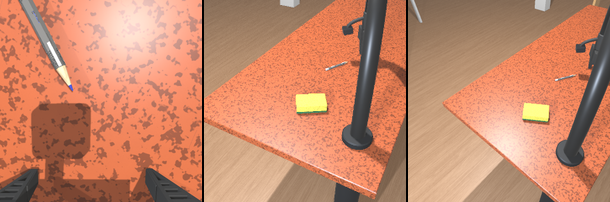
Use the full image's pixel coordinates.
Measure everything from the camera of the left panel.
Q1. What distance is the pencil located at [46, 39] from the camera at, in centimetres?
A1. 11.0 cm

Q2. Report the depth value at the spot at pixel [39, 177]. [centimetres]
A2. 13.4 cm

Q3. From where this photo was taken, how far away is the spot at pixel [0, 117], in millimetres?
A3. 126 mm

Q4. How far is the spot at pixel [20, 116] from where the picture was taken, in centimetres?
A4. 12.6 cm

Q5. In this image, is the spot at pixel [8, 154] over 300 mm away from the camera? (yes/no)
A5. No

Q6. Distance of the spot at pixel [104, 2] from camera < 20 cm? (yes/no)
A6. Yes

